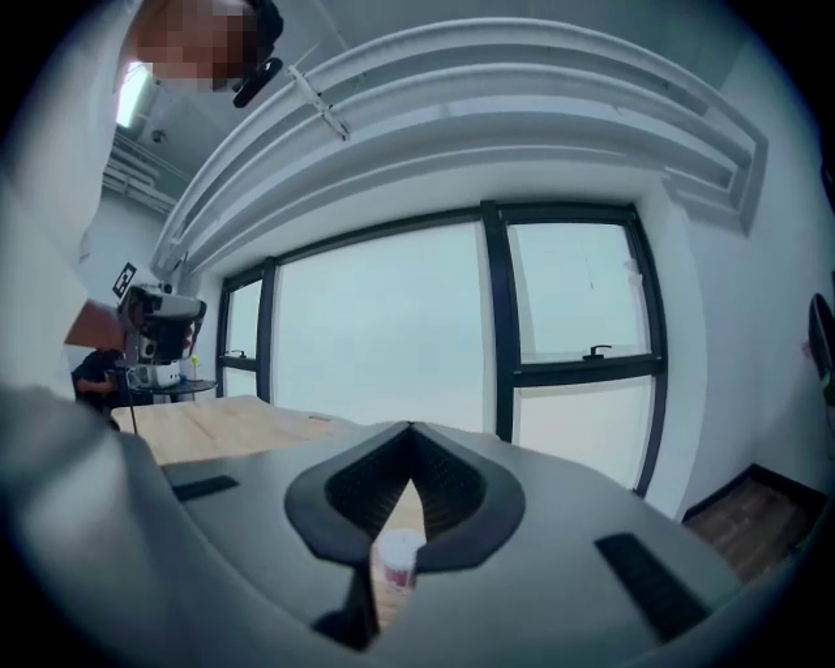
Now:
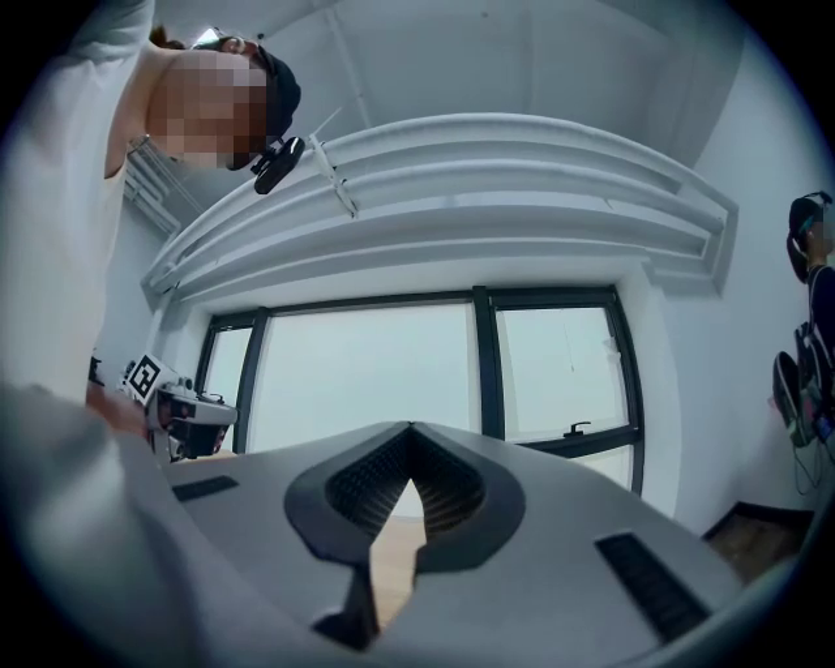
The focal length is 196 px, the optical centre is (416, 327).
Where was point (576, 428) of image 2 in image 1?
[595, 351]
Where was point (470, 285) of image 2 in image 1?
[477, 200]
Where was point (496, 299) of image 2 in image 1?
[506, 213]
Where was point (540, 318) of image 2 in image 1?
[555, 235]
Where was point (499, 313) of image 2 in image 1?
[510, 229]
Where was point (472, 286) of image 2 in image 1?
[480, 201]
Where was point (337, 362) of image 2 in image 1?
[346, 295]
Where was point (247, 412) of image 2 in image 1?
[267, 367]
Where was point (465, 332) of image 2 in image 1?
[475, 253]
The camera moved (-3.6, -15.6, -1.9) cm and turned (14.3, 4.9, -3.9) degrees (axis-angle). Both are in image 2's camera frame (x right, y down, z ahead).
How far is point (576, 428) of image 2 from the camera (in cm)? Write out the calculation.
In image 1: (595, 351)
Lens distortion: too large to triangulate
Estimated depth ~ 79.0 cm
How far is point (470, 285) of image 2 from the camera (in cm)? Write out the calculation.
In image 1: (477, 200)
Lens distortion: too large to triangulate
Estimated depth ~ 108.2 cm
